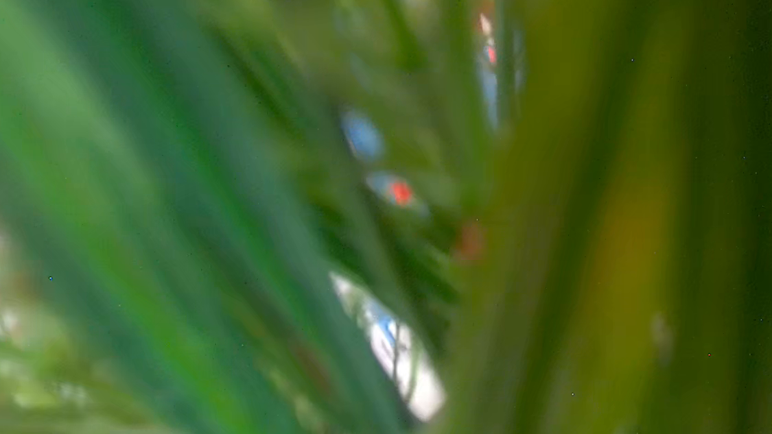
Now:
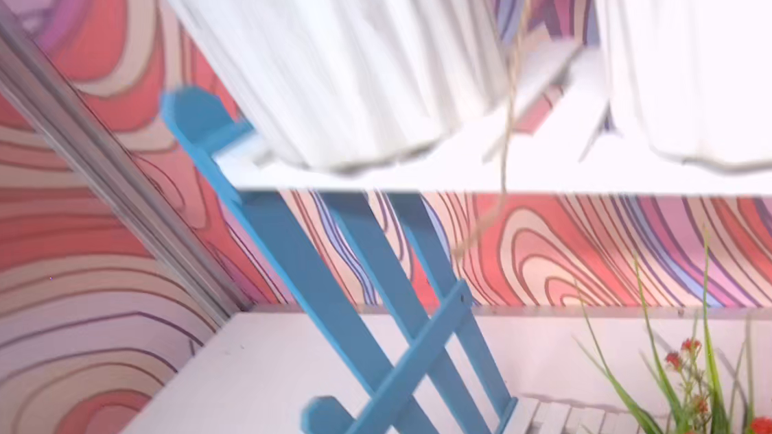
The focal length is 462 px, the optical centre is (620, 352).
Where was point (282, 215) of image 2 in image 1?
out of view
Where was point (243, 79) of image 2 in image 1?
out of view
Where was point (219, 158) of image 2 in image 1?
out of view
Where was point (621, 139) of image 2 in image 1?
out of view
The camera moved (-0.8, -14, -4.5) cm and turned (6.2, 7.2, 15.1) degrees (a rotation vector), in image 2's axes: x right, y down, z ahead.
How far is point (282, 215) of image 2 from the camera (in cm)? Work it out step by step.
Same point in image 1: out of view, so can't triangulate
Depth ≈ 21.5 cm
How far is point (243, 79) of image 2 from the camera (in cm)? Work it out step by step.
Same point in image 1: out of view, so can't triangulate
Depth ≈ 13.7 cm
